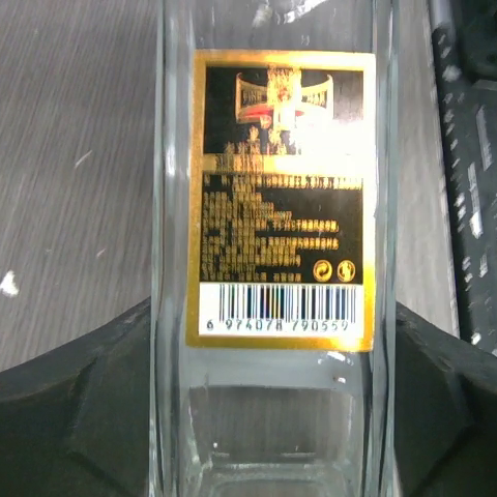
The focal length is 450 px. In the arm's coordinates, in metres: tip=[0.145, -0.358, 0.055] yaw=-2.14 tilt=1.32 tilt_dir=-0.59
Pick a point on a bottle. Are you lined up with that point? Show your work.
Bottle: at (275, 212)
Where the gripper would land if lowered vertically: (273, 304)
Offset right in the picture ≈ -0.003 m
Offset up in the picture ≈ 0.006 m
Picture right, in the arm's axes = (cos(yaw), sin(yaw)) = (cos(-2.14), sin(-2.14)) = (-0.539, -0.842)
Picture up, in the arm's axes = (-sin(yaw), cos(yaw)) = (0.842, -0.539)
Move = offset right × picture right + offset up × picture up = -0.003 × (-0.539, -0.842) + 0.006 × (0.842, -0.539) = (0.007, -0.001) m
New position = tip + move = (0.145, -0.358) + (0.007, -0.001) = (0.152, -0.359) m
Distance to move = √(0.007² + (-0.001)²) = 0.007 m
Lined up (within 0.02 m)? 0.007 < 0.02, so yes
